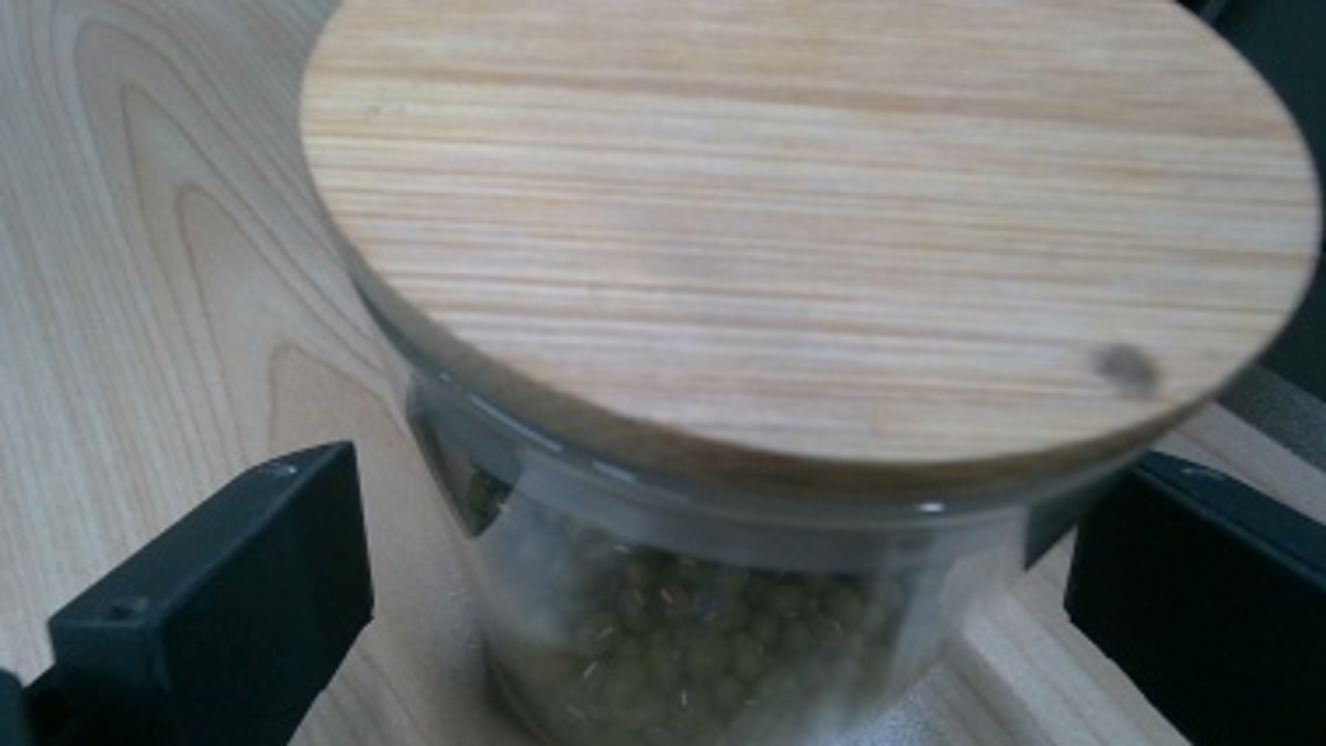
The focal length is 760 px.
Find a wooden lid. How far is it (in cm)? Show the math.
Location: (837, 246)
Opposite edges: (355, 246), (1313, 246)
Apparent size = 1313 - 355 = 958 px
Actual size ≈ 7.0 cm
Distance from the camera = focal length × actual size / apparent size = 760 × 7.0 / 958 = 5.6 cm
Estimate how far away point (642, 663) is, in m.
0.076
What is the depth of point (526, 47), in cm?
6.7
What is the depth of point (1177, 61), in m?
0.070
